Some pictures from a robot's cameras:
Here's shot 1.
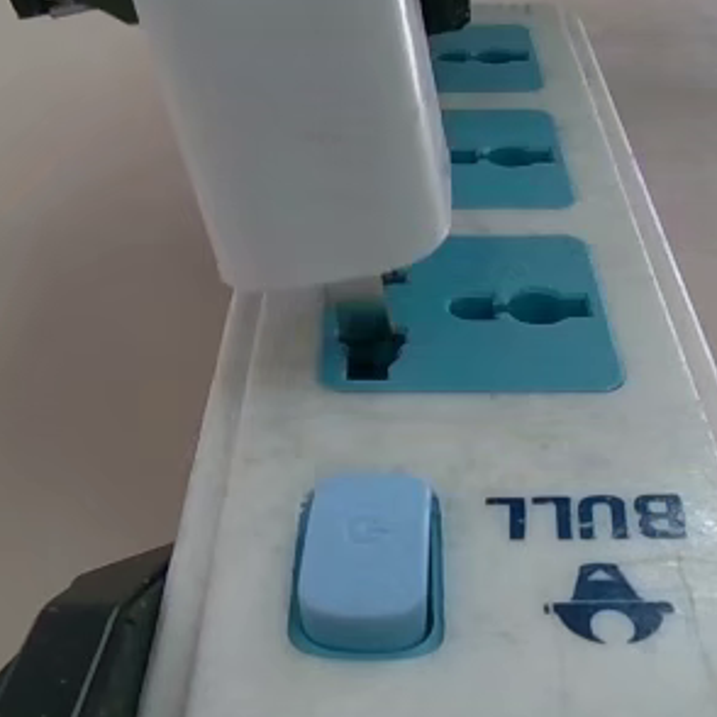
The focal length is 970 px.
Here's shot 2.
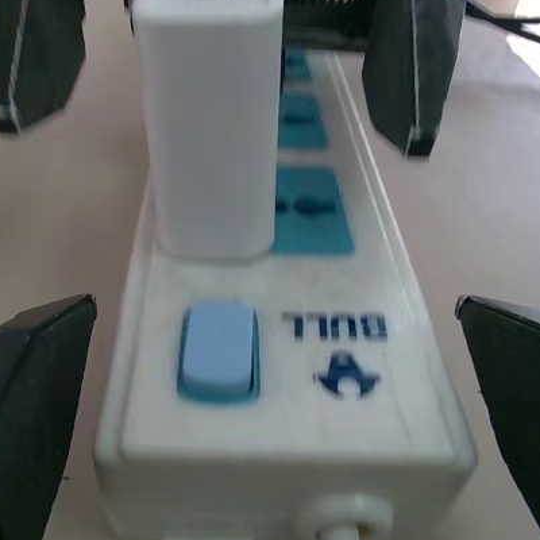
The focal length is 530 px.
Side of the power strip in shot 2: right.
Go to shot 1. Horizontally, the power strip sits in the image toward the right.
